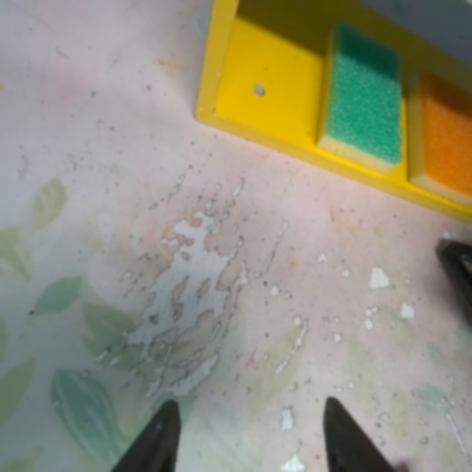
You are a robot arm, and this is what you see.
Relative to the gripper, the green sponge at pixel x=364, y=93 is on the right.
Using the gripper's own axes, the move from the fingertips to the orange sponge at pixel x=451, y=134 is 191 mm to the right, 74 mm up and 204 mm forward.
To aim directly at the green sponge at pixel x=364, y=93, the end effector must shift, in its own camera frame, up.
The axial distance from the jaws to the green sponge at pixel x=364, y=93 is 192 mm.
